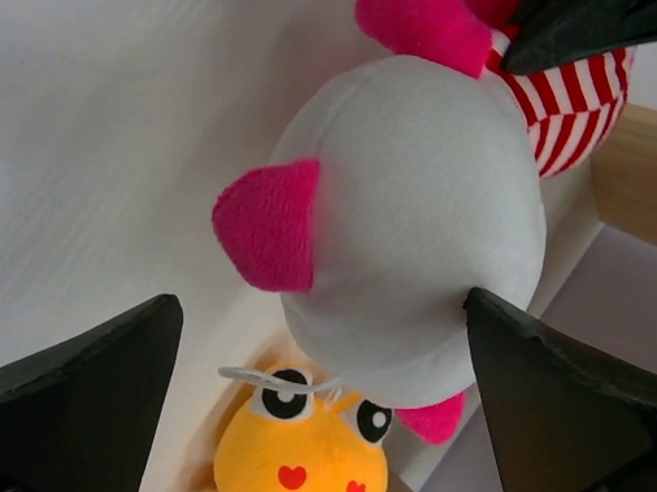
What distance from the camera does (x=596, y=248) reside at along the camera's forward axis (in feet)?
1.978

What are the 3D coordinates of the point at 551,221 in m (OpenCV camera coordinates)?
(0.224, -0.025, 0.509)

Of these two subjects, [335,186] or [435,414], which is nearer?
[335,186]

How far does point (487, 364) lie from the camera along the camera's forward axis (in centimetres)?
12.8

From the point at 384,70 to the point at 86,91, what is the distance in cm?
12.5

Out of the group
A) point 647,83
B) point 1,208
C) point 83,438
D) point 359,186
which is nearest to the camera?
point 83,438

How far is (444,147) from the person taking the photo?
140mm

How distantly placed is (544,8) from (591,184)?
0.416 metres

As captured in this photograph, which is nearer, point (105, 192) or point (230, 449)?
point (105, 192)

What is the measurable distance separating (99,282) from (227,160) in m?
0.084

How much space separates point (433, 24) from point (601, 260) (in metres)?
0.530

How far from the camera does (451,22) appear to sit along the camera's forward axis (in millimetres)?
161

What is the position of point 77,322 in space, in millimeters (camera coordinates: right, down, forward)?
(-119, 36, 245)

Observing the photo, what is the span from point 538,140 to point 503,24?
4.4 cm

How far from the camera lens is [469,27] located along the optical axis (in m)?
0.163

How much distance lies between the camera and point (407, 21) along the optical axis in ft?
0.535

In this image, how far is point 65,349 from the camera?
10.1cm

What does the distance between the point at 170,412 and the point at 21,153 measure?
0.174 meters

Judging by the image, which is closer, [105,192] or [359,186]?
[359,186]

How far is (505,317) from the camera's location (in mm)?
116

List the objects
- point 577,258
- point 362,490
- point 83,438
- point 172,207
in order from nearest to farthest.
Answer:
point 83,438
point 172,207
point 362,490
point 577,258

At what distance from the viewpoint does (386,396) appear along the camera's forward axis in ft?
0.527

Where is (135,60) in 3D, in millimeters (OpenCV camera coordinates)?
(-79, -76, 209)
